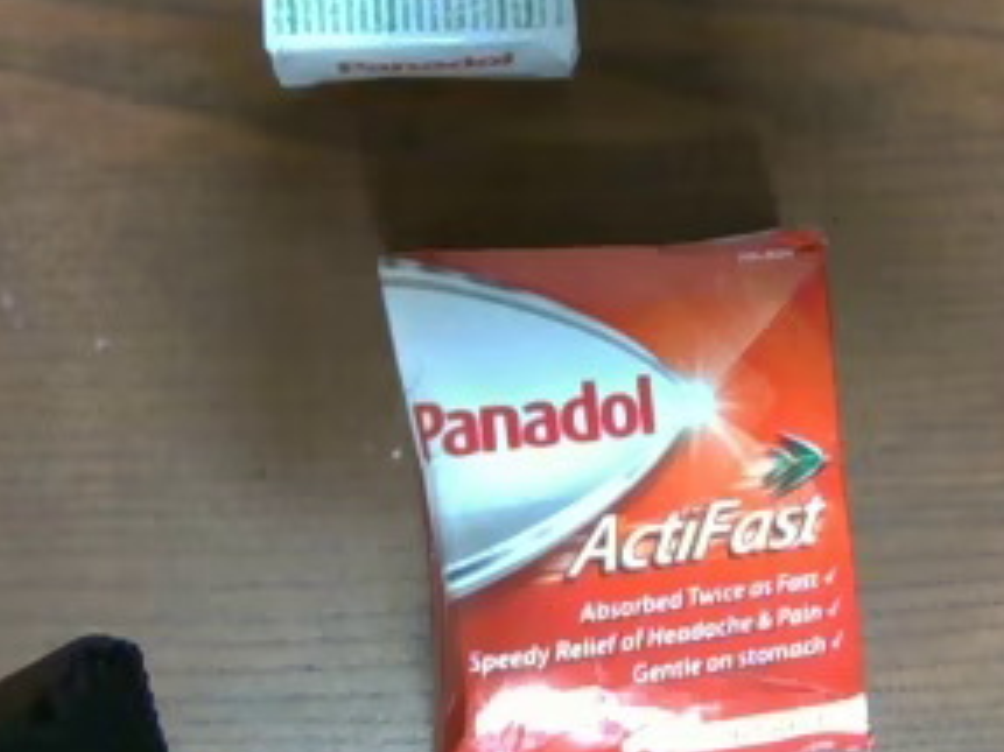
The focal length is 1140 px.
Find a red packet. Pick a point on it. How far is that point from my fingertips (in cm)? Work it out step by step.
Where the fingertips would meet: pixel (654, 690), depth ≈ 9.5 cm
Red packet: pixel (613, 369), depth ≈ 17.0 cm
Forward = object depth - fingertip depth = 17.0 - 9.5 = 7.5 cm
Right of the fingertips ≈ -0.7 cm
Down from the fingertips ≈ -2.2 cm
Straight-line distance = √(forward² + right² + down²) = √(7.5² + (-0.7)² + (-2.2)²) = 7.8 cm
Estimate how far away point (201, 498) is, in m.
0.19
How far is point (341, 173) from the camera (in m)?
0.20
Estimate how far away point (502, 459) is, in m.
0.17
